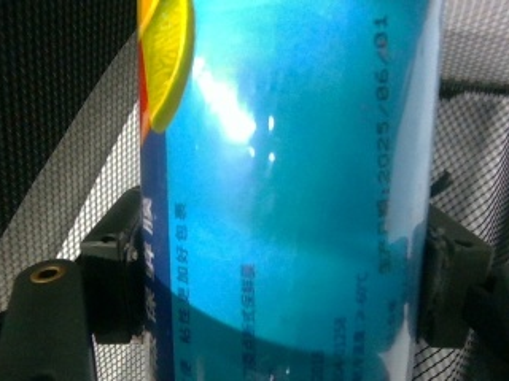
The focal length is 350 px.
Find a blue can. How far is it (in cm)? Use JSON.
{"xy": [285, 197], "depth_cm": 5.8}
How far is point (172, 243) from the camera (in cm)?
6.4
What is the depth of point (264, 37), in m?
0.054
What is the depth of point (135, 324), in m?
0.077
